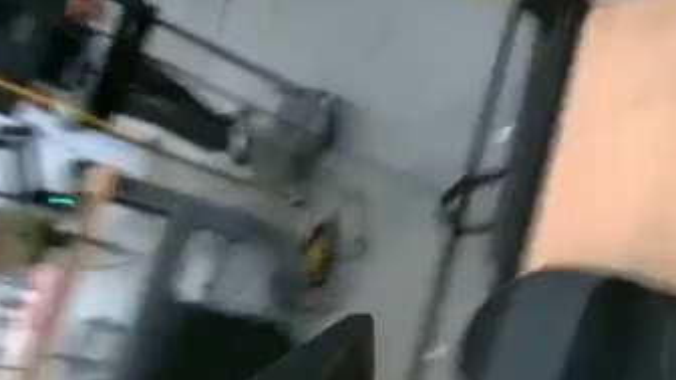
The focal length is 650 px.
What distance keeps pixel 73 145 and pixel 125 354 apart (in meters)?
0.911

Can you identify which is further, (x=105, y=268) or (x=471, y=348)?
(x=105, y=268)

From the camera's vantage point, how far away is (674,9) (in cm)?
37.2

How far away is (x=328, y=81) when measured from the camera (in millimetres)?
3365

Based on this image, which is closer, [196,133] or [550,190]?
[550,190]

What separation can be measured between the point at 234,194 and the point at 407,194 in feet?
3.052

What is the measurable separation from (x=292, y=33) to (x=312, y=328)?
200.4 centimetres

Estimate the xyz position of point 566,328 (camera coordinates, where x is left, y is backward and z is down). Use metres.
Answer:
(-0.106, -0.287, 0.065)

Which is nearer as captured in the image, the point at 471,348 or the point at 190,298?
the point at 471,348

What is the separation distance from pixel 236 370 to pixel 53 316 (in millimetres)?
694

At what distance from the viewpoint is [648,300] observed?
11.22 inches

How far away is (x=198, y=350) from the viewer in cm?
258.9

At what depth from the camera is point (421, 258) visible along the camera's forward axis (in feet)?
7.265

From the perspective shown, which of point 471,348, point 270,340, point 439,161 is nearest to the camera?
point 471,348

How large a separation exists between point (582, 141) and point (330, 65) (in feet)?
10.060

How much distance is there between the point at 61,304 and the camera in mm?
2627

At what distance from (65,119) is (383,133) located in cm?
120.7

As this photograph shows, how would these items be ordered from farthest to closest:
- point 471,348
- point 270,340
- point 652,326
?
point 270,340, point 471,348, point 652,326

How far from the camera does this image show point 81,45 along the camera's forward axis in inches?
106.84

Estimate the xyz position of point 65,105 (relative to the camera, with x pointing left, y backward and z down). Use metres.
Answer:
(1.003, -2.681, -0.312)

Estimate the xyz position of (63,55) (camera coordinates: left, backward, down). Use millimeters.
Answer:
(1017, -2709, -505)

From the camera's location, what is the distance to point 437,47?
103.18 inches

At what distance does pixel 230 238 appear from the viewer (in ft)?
10.047
